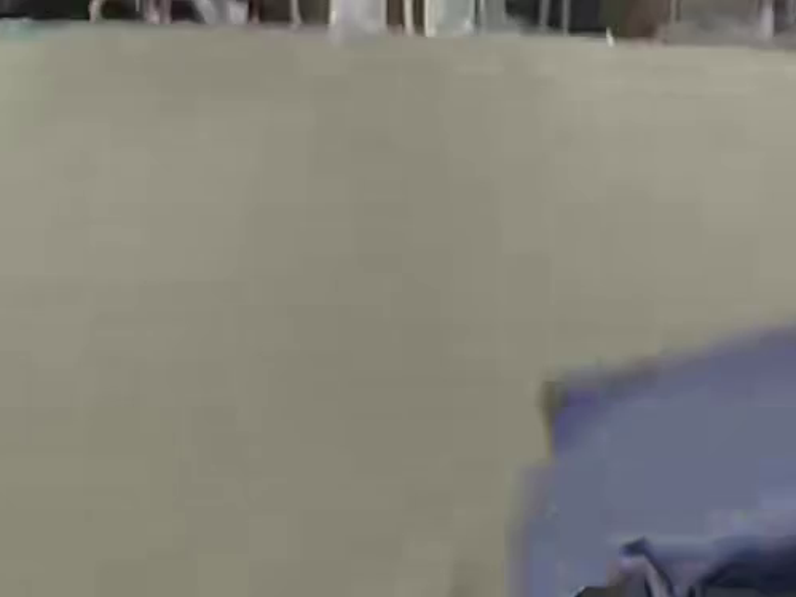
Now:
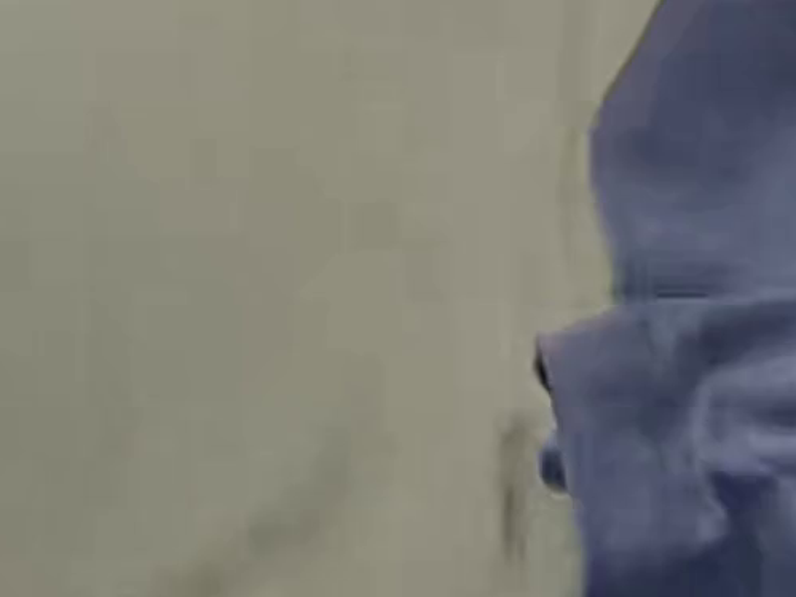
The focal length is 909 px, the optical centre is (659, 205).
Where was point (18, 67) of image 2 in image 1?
out of view
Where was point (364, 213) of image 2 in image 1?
out of view
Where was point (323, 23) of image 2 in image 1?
[244, 396]
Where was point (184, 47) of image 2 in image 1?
[112, 381]
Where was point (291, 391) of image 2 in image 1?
out of view
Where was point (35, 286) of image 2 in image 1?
out of view
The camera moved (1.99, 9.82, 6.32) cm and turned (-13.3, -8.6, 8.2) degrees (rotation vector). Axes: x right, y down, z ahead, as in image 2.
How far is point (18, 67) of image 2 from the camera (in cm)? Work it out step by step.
In image 1: out of view, so can't triangulate
Estimated depth ≈ 40.2 cm
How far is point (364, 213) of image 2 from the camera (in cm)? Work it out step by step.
In image 1: out of view, so can't triangulate
Estimated depth ≈ 27.2 cm
